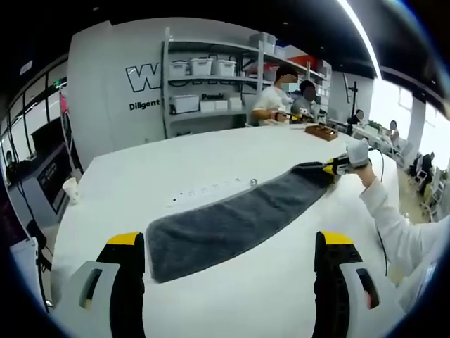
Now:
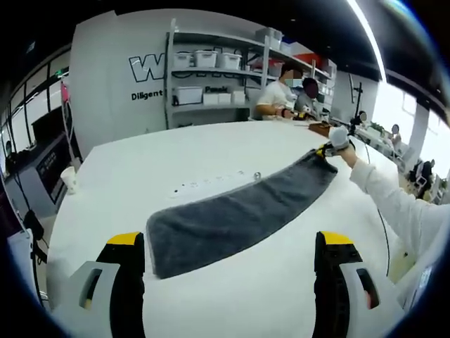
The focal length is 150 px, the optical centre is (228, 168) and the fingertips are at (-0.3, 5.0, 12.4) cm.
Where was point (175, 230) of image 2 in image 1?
[173, 238]
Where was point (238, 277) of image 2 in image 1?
[234, 281]
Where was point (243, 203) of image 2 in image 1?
[238, 210]
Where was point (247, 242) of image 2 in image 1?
[242, 248]
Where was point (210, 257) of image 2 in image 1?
[206, 262]
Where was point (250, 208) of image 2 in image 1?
[245, 215]
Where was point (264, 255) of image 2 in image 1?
[259, 260]
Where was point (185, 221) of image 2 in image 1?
[182, 228]
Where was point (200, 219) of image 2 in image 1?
[197, 226]
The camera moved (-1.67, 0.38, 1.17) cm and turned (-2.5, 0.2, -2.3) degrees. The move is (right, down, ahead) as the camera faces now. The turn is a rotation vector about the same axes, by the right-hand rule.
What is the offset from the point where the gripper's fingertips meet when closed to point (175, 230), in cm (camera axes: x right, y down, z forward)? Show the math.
Same point in image 1: (173, 238)
Lens distortion: too large to triangulate
Depth by eye ≈ 28.2 cm
Right of the camera ≈ -11.2 cm
Down from the camera ≈ 13.0 cm
From the fingertips = (right, down, depth) - fingertips = (-11.2, 13.0, 28.2) - (-0.3, 5.0, 12.4) = (-10.9, 8.0, 15.8) cm
Between the fingers? no
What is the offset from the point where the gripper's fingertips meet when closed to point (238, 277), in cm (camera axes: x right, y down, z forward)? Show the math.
Same point in image 1: (234, 281)
Lens distortion: too large to triangulate
Depth by eye ≈ 22.0 cm
Right of the camera ≈ 2.0 cm
Down from the camera ≈ 19.9 cm
From the fingertips = (right, down, depth) - fingertips = (2.0, 19.9, 22.0) - (-0.3, 5.0, 12.4) = (2.3, 14.9, 9.6) cm
Between the fingers? no
